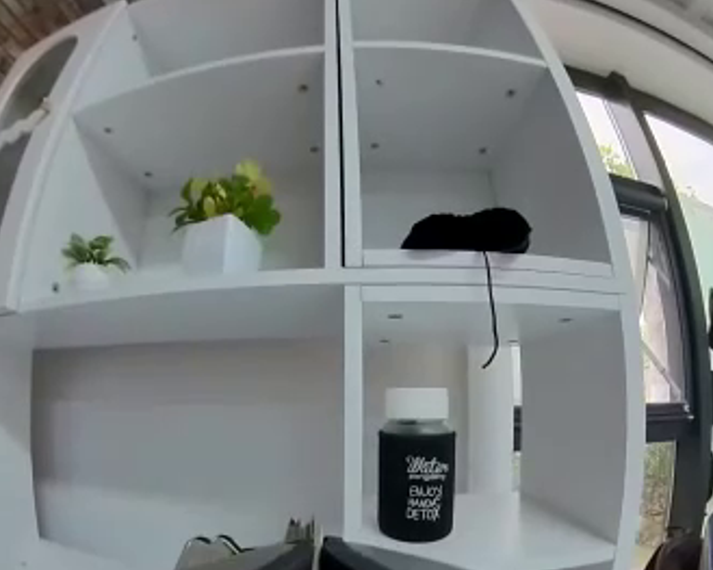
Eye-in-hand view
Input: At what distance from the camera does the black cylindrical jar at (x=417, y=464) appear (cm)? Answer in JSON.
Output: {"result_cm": 27.1}
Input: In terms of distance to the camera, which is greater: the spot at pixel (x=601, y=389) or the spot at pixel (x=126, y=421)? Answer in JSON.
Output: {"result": "spot at pixel (x=126, y=421)"}
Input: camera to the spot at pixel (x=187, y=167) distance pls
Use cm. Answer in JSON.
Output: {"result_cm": 56.4}
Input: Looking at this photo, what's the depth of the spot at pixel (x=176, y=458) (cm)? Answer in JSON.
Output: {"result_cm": 51.5}
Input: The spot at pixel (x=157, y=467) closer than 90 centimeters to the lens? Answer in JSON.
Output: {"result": true}
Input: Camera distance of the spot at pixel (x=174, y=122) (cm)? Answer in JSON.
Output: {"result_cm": 46.4}
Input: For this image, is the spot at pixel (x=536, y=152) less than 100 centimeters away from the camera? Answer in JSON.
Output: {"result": true}
